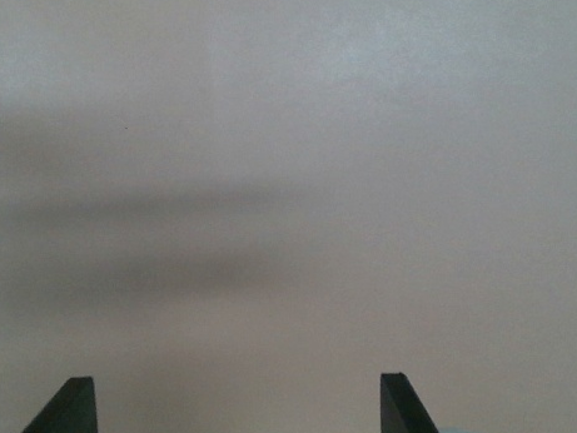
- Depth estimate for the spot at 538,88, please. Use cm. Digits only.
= 56.6
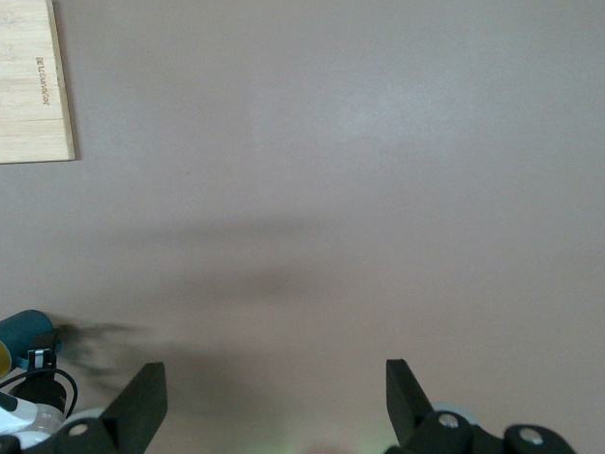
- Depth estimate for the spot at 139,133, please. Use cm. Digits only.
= 59.5
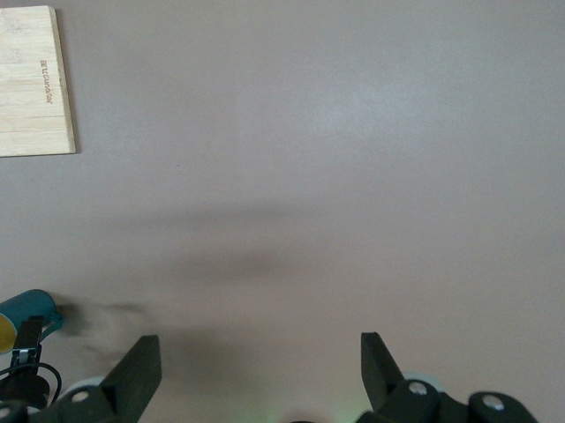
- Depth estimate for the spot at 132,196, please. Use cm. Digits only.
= 61.9
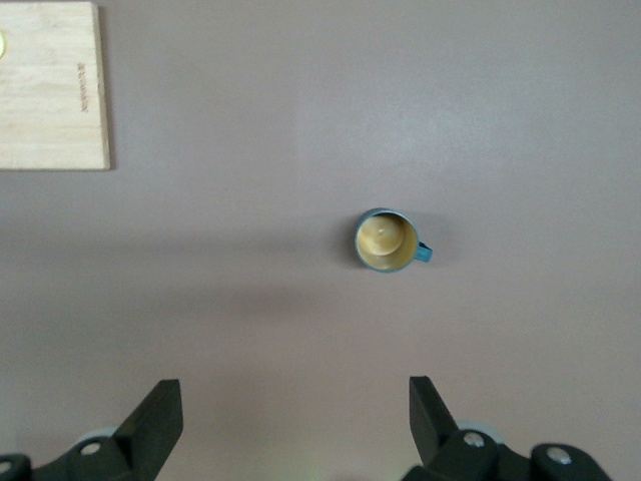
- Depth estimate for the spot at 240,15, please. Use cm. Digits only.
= 56.0
